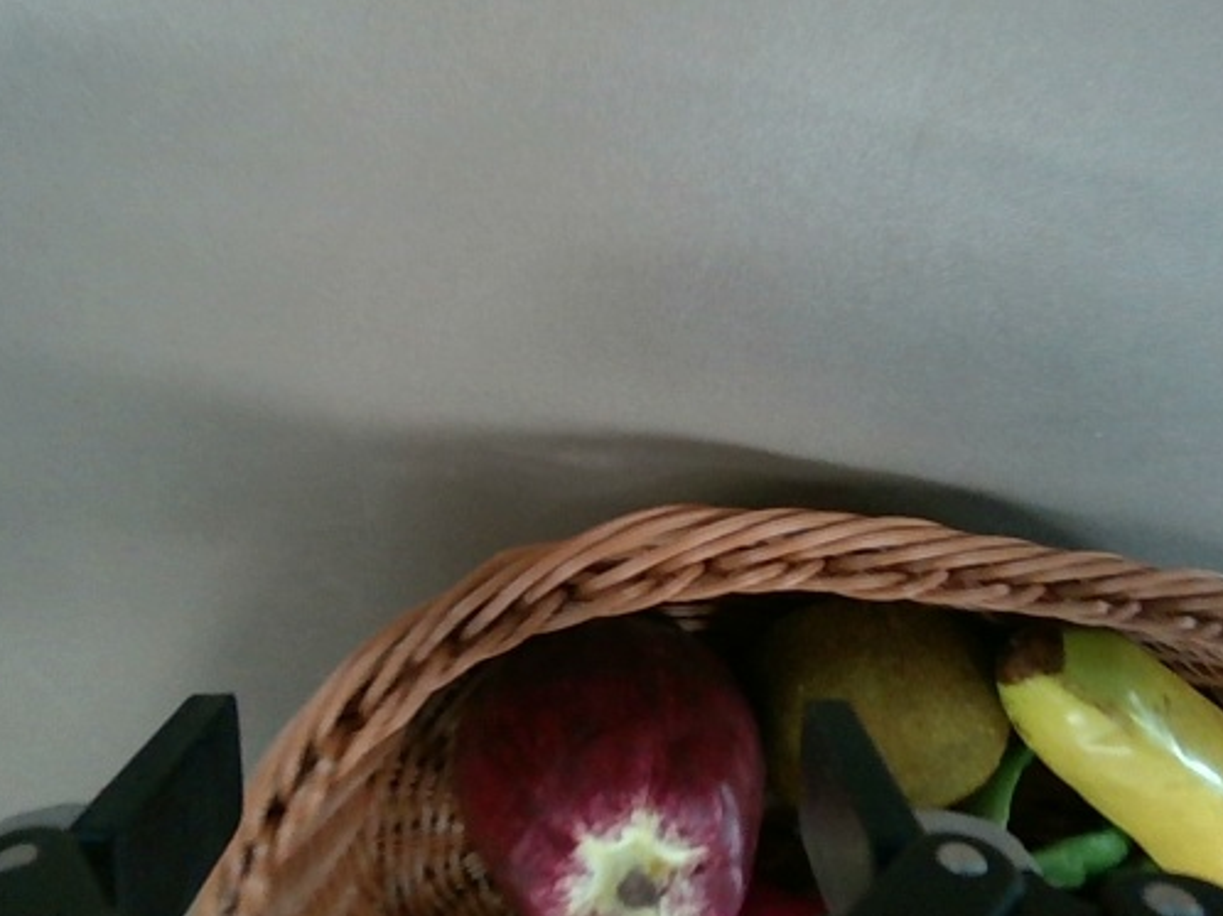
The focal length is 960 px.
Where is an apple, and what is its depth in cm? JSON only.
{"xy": [610, 823], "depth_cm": 18.5}
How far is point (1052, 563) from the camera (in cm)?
21.3
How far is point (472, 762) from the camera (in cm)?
20.8
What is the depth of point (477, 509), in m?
0.256
